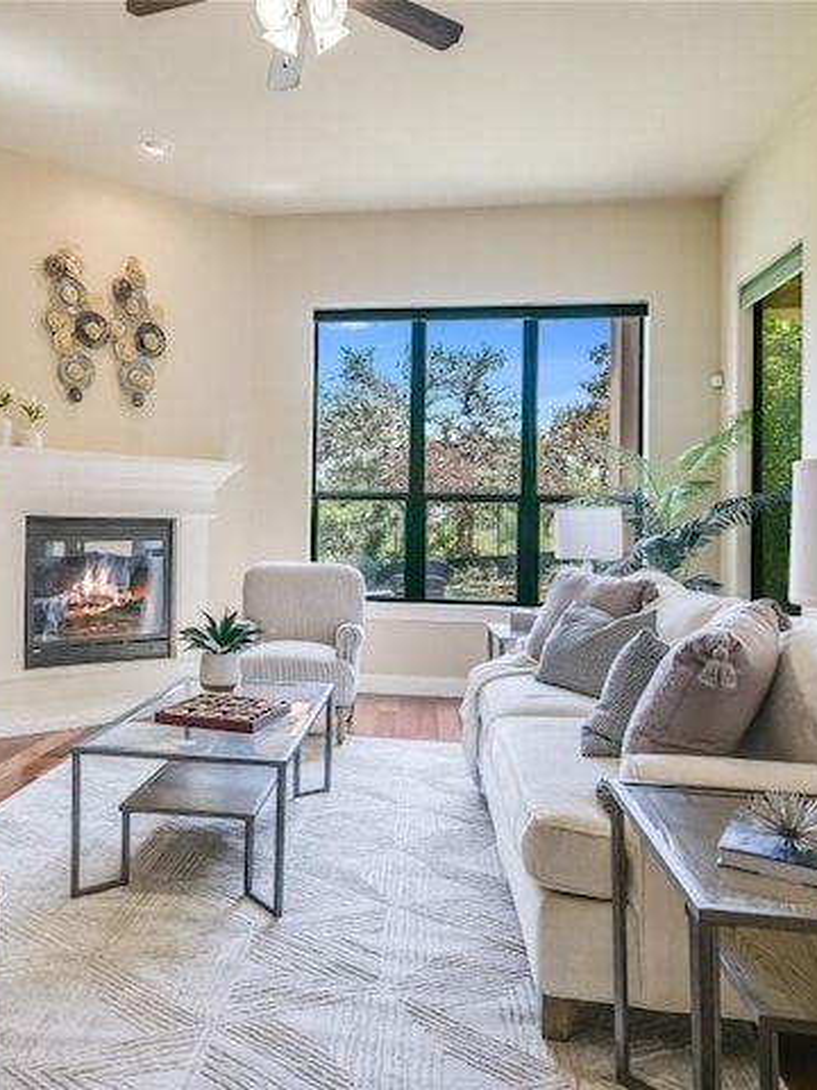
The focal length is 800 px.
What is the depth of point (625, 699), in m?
2.340
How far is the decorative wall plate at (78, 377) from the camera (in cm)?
492.2
